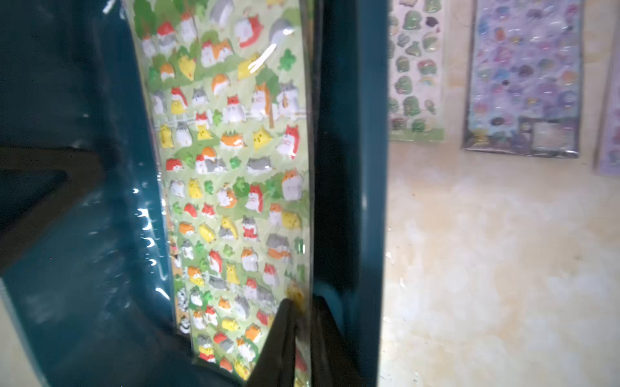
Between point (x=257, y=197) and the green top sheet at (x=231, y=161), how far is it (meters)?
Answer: 0.021 meters.
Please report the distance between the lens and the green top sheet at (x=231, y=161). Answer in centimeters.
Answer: 10.4 centimeters.
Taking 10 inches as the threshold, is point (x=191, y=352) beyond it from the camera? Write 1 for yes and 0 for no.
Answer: 0
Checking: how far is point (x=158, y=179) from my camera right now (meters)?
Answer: 0.138 meters.
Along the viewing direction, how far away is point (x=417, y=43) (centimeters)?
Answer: 22.8 centimeters.
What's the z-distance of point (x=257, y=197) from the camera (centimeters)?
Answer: 10.1 centimeters.
